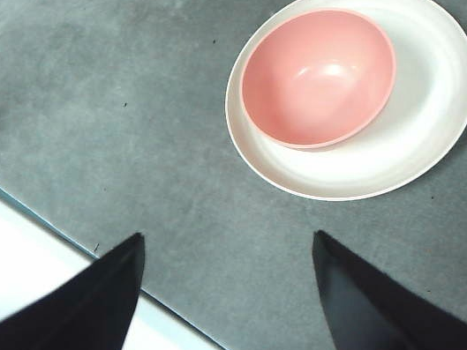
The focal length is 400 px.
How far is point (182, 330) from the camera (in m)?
0.335
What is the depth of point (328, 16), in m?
0.327
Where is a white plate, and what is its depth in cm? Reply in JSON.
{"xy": [432, 107], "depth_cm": 32.2}
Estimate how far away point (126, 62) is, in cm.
47.6
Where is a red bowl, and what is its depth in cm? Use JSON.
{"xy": [319, 79], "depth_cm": 37.4}
